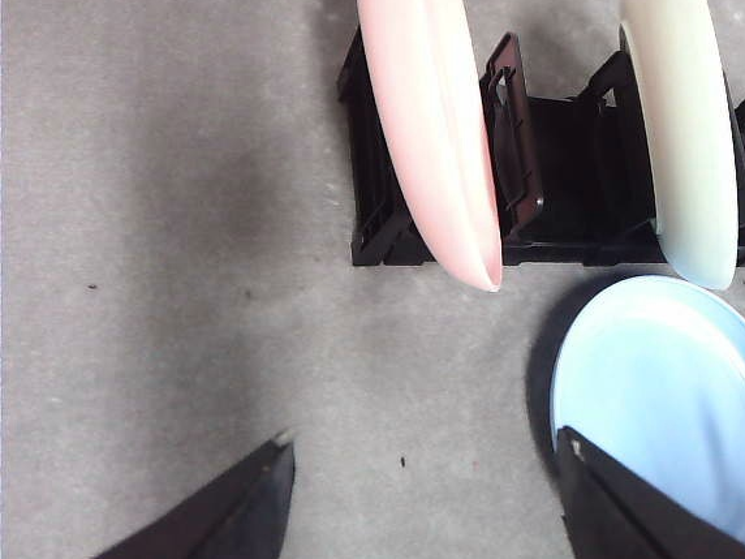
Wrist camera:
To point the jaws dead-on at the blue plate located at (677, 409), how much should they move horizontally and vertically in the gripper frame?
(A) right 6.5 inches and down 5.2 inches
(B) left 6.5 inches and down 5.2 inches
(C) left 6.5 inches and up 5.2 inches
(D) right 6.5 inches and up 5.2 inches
(A)
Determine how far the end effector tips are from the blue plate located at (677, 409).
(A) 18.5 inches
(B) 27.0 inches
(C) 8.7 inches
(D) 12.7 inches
(D)
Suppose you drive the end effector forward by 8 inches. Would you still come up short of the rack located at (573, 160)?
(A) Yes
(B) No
(A)
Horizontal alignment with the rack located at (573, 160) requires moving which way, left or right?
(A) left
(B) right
(B)
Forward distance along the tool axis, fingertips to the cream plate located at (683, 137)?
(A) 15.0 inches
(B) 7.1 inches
(B)
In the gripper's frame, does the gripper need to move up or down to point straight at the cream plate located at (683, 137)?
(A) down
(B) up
(B)
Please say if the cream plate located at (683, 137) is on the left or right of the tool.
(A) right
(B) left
(A)
